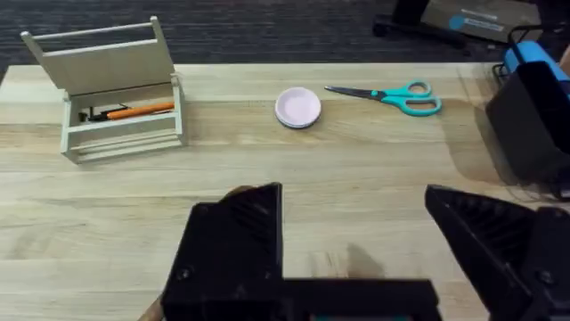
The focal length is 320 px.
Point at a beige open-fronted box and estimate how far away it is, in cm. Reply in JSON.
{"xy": [109, 75], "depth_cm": 52.7}
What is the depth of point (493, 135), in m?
0.57
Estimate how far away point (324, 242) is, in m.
0.49
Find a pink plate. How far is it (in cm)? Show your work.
Position in the image: (297, 103)
Opposite edges: (275, 107), (321, 107)
Apparent size = 321 − 275 = 46 px
Real size ≈ 8.0 cm
Depth = focal length × real size ÷ apparent size = 320 × 8.0 ÷ 46 = 55.7 cm
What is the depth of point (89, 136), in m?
0.54
